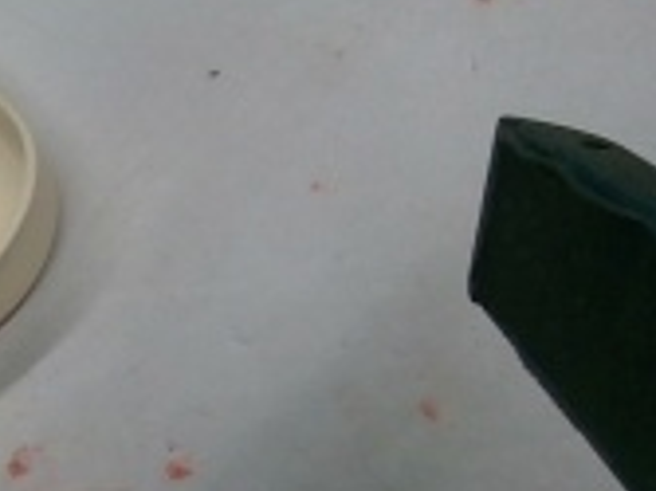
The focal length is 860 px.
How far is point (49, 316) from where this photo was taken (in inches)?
6.92

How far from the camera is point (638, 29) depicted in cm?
19.3

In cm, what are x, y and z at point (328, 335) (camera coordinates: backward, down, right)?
(-16.6, 1.7, -0.1)

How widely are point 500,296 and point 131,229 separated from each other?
0.095 meters

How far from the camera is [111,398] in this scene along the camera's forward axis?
16.4 cm

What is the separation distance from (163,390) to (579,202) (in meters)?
0.093

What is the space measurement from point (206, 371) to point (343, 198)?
4.6cm

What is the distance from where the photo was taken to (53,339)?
173 millimetres

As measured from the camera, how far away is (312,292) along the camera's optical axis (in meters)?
0.171

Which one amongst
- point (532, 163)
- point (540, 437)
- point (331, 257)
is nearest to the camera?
point (532, 163)

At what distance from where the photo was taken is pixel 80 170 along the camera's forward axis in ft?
0.645

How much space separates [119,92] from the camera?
0.208 meters

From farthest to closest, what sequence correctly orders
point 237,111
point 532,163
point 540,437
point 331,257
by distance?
point 237,111 → point 331,257 → point 540,437 → point 532,163

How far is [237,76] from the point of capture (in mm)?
204

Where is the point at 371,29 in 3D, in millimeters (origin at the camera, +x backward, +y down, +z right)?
(-205, -51, 9)

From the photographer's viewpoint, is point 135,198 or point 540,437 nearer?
point 540,437

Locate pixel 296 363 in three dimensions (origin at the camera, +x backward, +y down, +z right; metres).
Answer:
(-0.164, 0.022, -0.007)

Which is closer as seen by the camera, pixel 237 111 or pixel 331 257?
pixel 331 257

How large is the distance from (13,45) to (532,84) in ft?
0.440

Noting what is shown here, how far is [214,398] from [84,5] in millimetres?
125

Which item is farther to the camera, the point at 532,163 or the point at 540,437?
the point at 540,437

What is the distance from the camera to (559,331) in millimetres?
105
